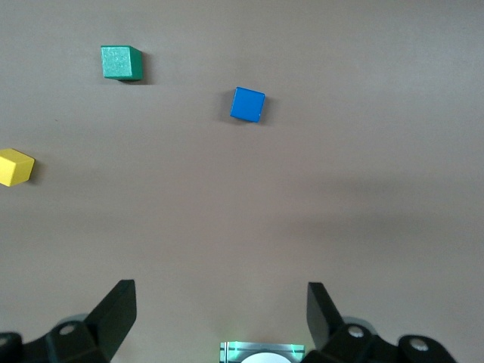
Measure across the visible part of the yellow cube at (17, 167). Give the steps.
Physical size: about 6.5 cm
Opposite edges: (17, 150), (17, 184)
Apparent size = 184 - 150 = 34 px
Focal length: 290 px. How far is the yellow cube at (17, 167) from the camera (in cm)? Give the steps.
Depth = focal length * physical size / apparent size = 290 * 6.5 / 34 = 55.4 cm
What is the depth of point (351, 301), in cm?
64.7
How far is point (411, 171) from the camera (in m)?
0.568
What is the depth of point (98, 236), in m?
0.610
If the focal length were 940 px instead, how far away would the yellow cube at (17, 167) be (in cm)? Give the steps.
Depth = focal length * physical size / apparent size = 940 * 6.5 / 34 = 179.7 cm
